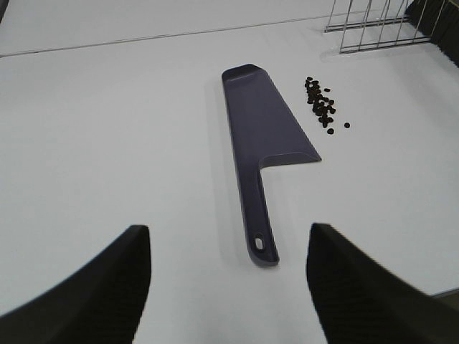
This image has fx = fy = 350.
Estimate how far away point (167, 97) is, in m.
0.567
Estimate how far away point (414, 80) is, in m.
0.583
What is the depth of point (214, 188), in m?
0.448
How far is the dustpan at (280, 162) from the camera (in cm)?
47.8
